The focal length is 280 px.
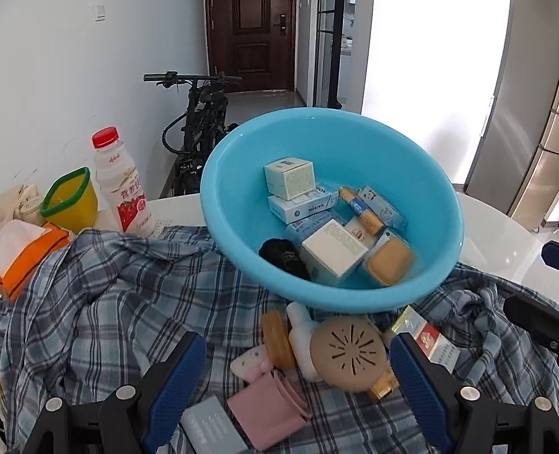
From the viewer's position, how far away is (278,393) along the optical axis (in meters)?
0.21

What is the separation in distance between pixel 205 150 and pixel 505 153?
1973mm

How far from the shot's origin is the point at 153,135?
5.400 feet

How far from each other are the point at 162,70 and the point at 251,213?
6.368 ft

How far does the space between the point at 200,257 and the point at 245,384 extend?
186mm

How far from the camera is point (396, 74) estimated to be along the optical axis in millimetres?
1315

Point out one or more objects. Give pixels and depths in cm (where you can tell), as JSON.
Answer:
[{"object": "grey box", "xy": [214, 430], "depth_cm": 20.6}, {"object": "blue basin", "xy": [226, 179], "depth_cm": 32.3}, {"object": "plaid cloth", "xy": [115, 299], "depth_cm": 25.7}, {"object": "black hair tie", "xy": [283, 255]}, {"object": "tan round vented case", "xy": [351, 353], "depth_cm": 24.0}, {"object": "pink folded wallet", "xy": [269, 410], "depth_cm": 21.4}]

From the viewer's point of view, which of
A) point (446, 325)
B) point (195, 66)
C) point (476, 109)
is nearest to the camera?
point (446, 325)

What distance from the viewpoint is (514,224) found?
0.46 metres

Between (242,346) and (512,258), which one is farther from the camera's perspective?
(512,258)

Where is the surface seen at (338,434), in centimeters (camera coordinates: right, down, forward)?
(5.3, 19.3, 20.6)

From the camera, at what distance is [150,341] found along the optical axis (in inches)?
10.18

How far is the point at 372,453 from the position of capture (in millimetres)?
196

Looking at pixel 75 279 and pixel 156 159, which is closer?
pixel 75 279

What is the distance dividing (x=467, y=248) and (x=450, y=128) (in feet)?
5.11

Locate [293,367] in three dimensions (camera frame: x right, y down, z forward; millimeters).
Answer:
(14, 148, 268)

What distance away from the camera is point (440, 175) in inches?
12.81

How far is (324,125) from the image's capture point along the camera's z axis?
0.40m
